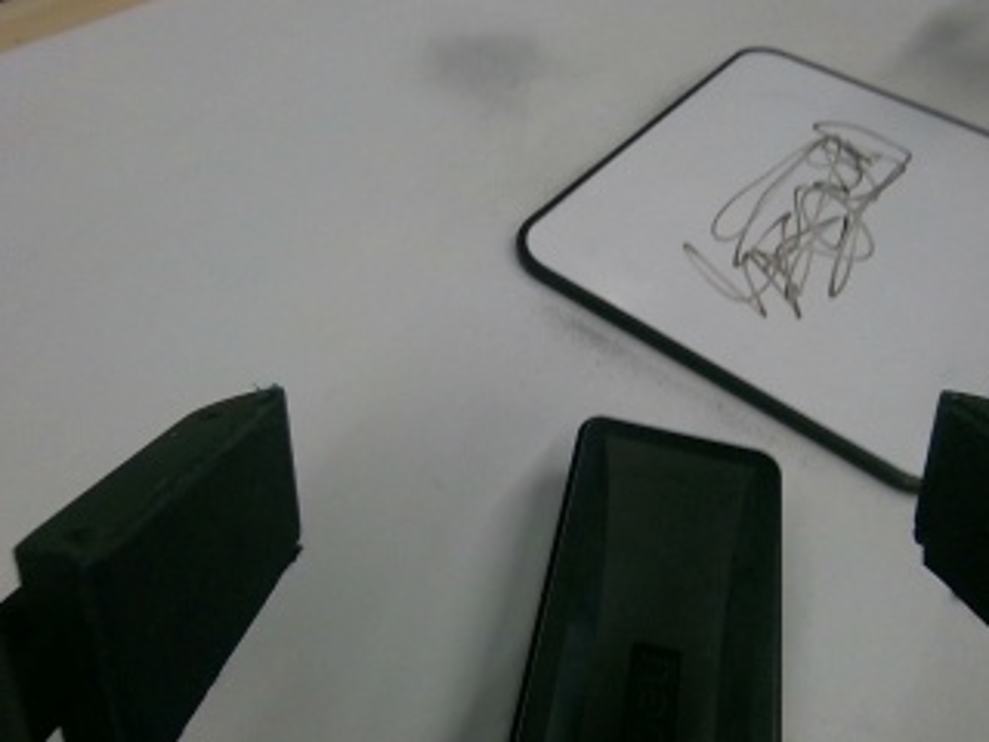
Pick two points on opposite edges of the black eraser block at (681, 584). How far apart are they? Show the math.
Real span ≈ 4.8 cm
Opposite edges: (547, 580), (776, 588)
Span in the image = √((776 - 547)² + (588 - 580)²) = 229 px
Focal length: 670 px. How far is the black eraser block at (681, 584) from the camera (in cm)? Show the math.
Distance from the camera = focal length × real span / span in the image = 670 × 4.8 / 229 = 14.0 cm
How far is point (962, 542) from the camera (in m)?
0.084
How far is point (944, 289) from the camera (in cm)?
23.7
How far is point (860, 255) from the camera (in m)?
0.244
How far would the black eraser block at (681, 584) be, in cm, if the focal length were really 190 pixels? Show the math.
Distance from the camera = focal length × real span / span in the image = 190 × 4.8 / 229 = 4.0 cm
